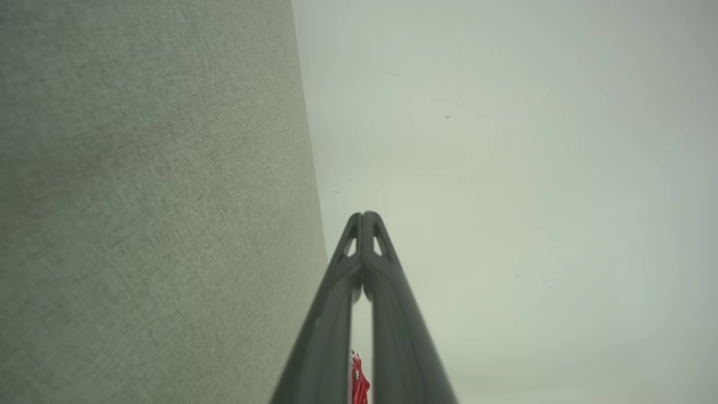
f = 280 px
the spot at (382,100) depth from viewpoint: 44.3 cm
estimated depth of the spot at (624,111): 40.6 cm
the spot at (611,81) z distance from camera: 39.8 cm
range to the spot at (394,80): 42.8 cm
the spot at (624,111) ↔ the spot at (394,80) distance: 36.6 cm
